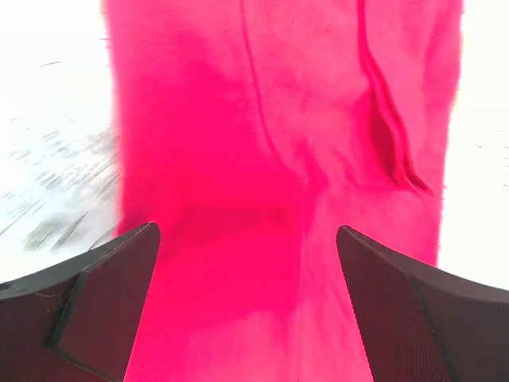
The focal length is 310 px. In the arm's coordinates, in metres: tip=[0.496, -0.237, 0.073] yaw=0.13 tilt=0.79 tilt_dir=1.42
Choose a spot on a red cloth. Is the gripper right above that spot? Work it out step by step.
Red cloth: pixel (285, 121)
Spot straight below the gripper: (227, 214)
Gap right in the picture ≈ 0.035 m
Gap up in the picture ≈ 0.056 m
Picture right, in the arm's axes = (cos(yaw), sin(yaw)) = (cos(0.13), sin(0.13)) = (0.992, 0.130)
Picture up, in the arm's axes = (-sin(yaw), cos(yaw)) = (-0.130, 0.992)
Move = gap right × picture right + gap up × picture up = 0.035 × (0.992, 0.130) + 0.056 × (-0.130, 0.992) = (0.027, 0.060) m
Goal = tip + move = (0.496, -0.237) + (0.027, 0.060) = (0.523, -0.177) m
Distance to move = √(0.027² + 0.060²) = 0.066 m
Lined up (within 0.02 m)? 0.066 ≥ 0.02, so no
